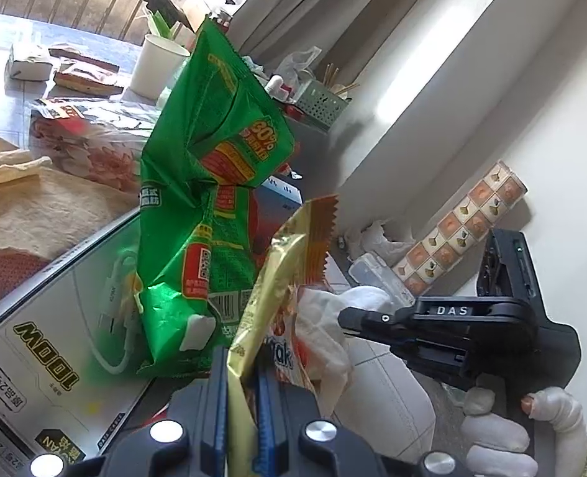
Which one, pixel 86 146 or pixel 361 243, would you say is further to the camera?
pixel 361 243

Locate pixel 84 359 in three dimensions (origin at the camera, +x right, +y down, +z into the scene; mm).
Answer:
(-96, 56, 152)

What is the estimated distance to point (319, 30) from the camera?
4.239 feet

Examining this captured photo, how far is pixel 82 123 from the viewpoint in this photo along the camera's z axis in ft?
0.82

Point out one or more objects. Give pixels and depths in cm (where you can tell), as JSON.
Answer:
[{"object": "crumpled green snack bag", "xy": [211, 197], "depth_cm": 20.3}, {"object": "yellow noodle wrapper", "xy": [286, 259]}, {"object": "yellow cloth", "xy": [0, 197], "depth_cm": 18.3}, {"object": "white cup", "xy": [161, 67], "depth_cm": 48.1}]

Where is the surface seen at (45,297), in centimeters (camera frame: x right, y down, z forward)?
(-11.3, 2.6, 14.7)

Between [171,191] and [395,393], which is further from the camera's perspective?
[395,393]

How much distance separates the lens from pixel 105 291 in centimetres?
17.8

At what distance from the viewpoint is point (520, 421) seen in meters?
0.21

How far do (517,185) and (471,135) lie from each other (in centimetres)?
42.8

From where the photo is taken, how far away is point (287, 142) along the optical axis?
29.6 cm

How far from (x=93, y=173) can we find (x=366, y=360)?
0.32m

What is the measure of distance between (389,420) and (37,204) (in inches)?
13.12

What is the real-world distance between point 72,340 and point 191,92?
132 mm

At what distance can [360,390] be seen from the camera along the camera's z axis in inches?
12.58

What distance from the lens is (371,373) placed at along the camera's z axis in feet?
1.14

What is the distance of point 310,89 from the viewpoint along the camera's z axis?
49.86 inches

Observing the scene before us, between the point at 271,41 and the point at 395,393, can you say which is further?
the point at 271,41
